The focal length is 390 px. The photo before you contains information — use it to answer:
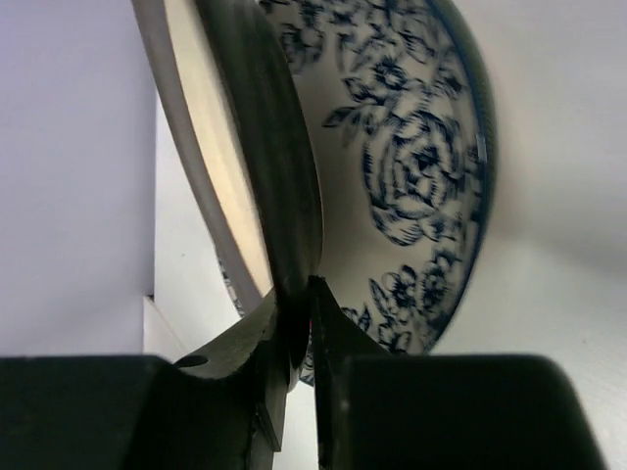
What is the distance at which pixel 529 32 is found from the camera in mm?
164

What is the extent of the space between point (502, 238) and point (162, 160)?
0.466 meters

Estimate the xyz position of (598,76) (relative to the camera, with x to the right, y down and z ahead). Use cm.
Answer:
(10.9, -6.2, 14.8)

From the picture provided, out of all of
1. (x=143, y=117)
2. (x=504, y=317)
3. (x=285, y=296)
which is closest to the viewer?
(x=285, y=296)

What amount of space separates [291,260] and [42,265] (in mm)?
529

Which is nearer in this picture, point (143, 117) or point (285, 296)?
point (285, 296)

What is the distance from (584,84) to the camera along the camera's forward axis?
5.95 inches

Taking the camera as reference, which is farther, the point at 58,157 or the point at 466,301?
the point at 58,157

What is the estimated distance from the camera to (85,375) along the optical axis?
1.38 inches

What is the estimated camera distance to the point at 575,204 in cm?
15.9

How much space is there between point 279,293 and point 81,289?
55.2 centimetres

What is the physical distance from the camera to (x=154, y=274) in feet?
2.049

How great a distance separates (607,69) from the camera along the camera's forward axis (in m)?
0.145

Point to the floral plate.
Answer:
(421, 166)

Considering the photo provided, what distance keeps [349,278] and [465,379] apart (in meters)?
0.180

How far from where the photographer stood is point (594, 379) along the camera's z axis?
0.104ft

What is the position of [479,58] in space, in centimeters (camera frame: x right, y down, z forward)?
(7.5, -8.3, 17.6)

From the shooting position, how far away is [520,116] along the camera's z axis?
17.1 centimetres
